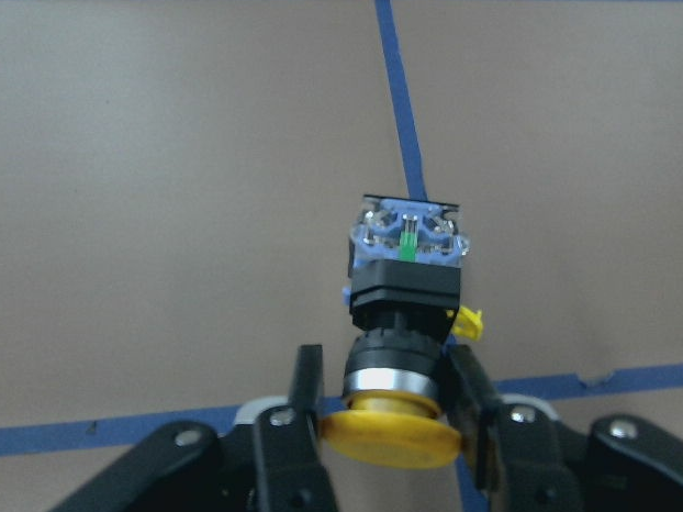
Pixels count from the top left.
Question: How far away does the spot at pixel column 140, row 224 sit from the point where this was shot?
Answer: 20.9 cm

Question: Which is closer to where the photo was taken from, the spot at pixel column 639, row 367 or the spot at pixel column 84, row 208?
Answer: The spot at pixel column 639, row 367

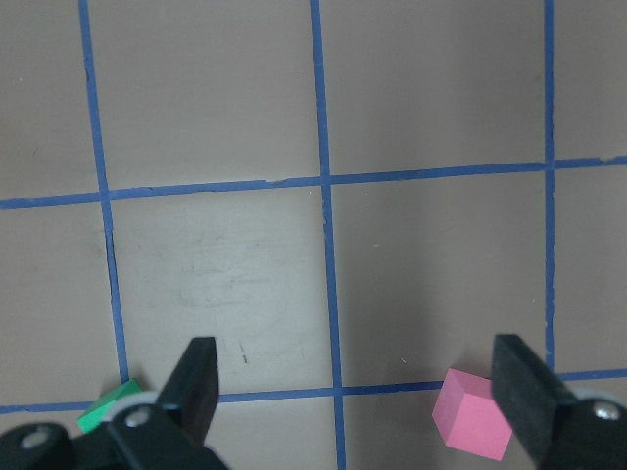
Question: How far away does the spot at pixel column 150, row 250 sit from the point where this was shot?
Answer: 49.8 cm

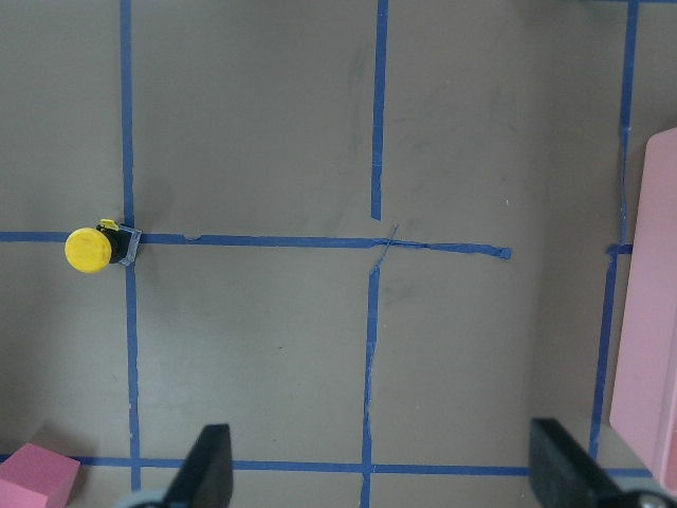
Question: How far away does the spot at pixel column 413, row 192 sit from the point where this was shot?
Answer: 47.5 cm

